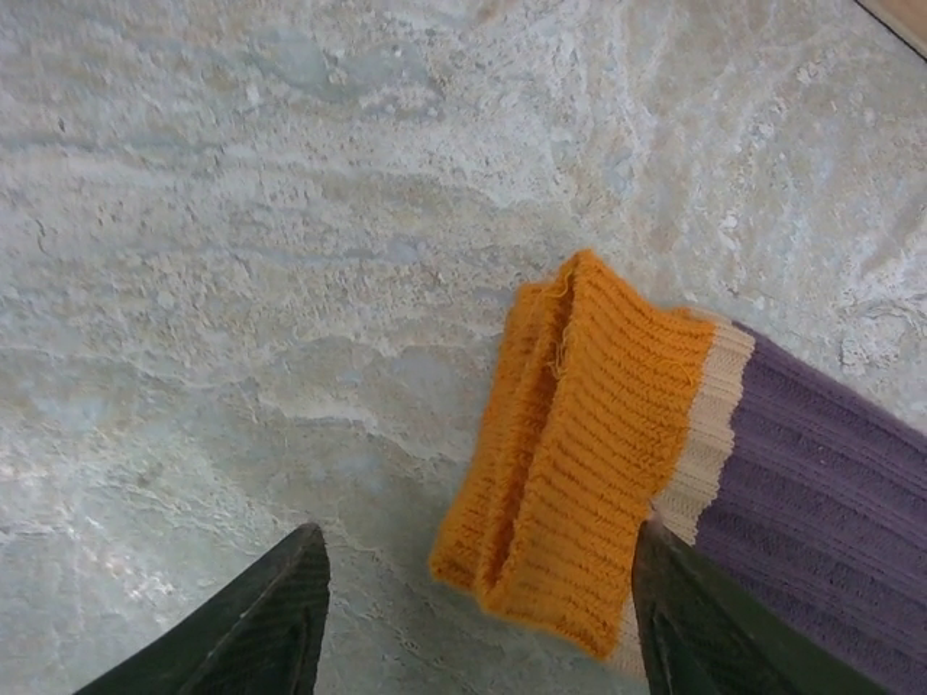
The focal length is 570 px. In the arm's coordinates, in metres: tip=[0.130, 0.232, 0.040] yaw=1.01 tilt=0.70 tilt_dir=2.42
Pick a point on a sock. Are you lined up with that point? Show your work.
Sock: pixel (629, 406)
Spot straight below the gripper: (476, 551)
Offset right in the image ≈ 0.036 m
Offset up in the image ≈ 0.029 m
Image right, in the arm's axes = (cos(yaw), sin(yaw)) = (cos(1.01), sin(1.01)) = (0.532, 0.847)
Image up, in the arm's axes = (-sin(yaw), cos(yaw)) = (-0.847, 0.532)
Move = offset right × image right + offset up × image up = 0.036 × (0.532, 0.847) + 0.029 × (-0.847, 0.532) = (-0.005, 0.046) m
Target = tip + move = (0.130, 0.232) + (-0.005, 0.046) = (0.125, 0.278) m
Distance to move = √((-0.005)² + 0.046²) = 0.046 m
Lined up (within 0.02 m)? 0.046 ≥ 0.02, so no
